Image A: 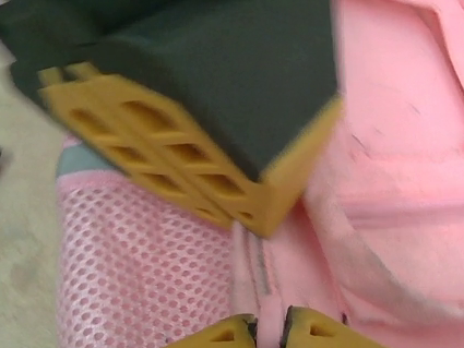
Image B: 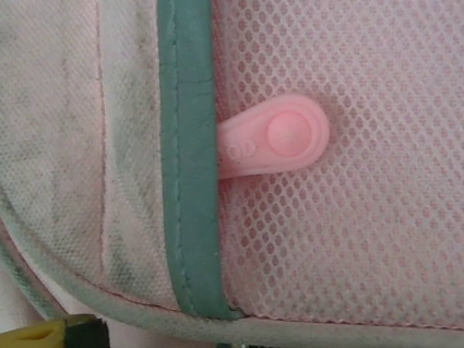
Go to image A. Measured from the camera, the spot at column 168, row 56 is 6.6 centimeters away.
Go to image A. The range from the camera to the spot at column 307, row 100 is 9.2 centimeters.
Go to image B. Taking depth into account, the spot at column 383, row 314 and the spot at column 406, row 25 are 5.0 centimeters apart.
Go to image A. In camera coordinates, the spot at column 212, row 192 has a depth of 10.1 centimeters.
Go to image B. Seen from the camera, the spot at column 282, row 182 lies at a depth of 7.8 centimeters.
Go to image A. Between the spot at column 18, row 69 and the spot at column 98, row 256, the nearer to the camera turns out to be the spot at column 18, row 69.
